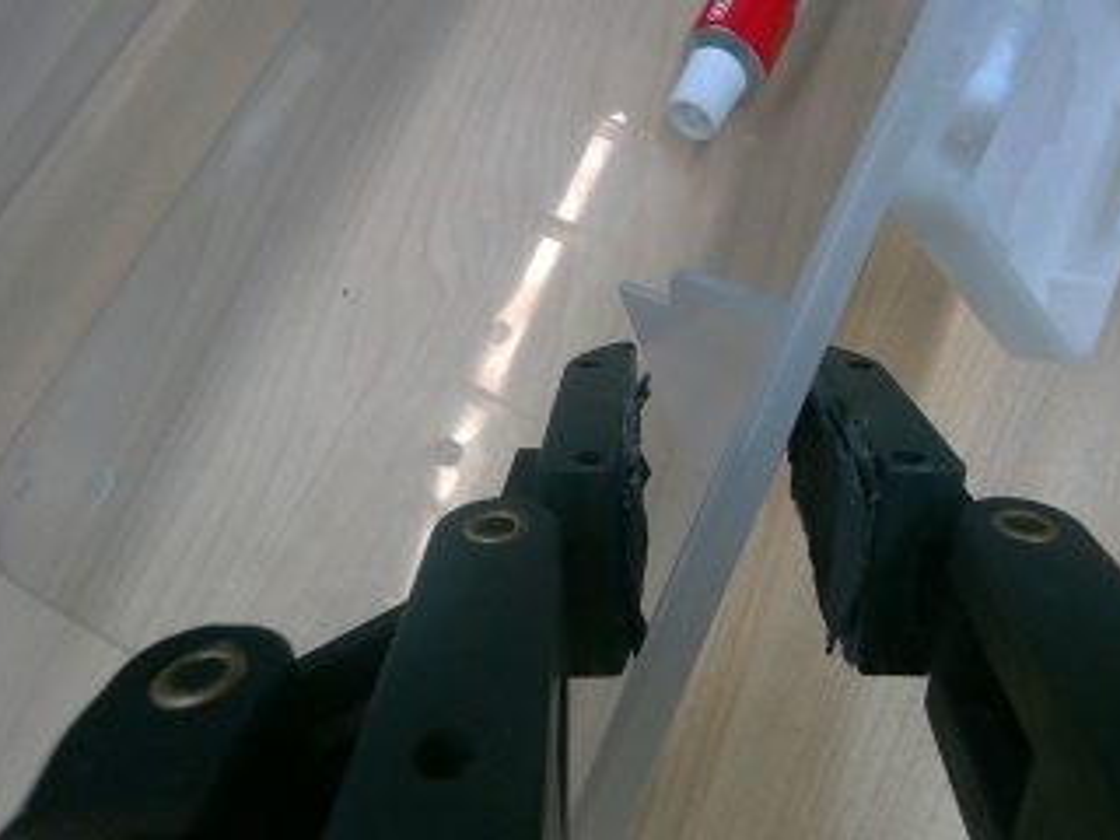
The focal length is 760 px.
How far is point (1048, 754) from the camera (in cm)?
5.5
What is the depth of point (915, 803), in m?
0.15
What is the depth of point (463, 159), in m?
0.20
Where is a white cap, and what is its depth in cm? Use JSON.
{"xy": [712, 78], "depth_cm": 17.5}
